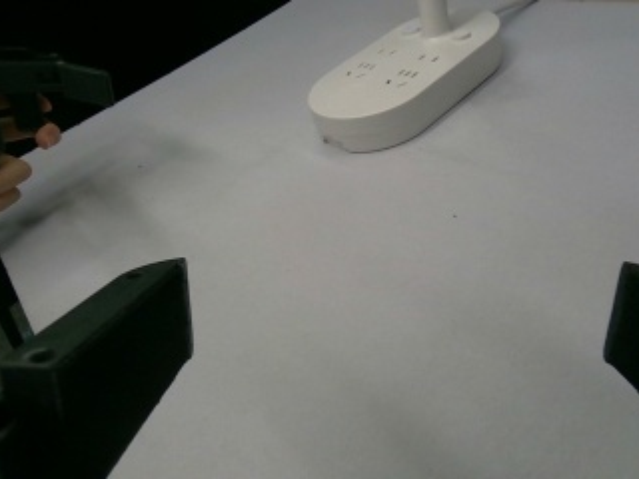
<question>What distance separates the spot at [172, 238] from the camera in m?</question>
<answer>0.318 m</answer>
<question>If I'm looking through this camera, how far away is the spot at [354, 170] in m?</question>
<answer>0.304 m</answer>
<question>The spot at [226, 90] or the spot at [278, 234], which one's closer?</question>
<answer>the spot at [278, 234]</answer>
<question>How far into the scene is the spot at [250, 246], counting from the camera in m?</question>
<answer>0.284 m</answer>
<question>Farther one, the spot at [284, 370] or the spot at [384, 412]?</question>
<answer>the spot at [284, 370]</answer>
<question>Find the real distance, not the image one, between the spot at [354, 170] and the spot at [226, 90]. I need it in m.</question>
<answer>0.243 m</answer>
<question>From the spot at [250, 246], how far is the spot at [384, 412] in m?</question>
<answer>0.143 m</answer>
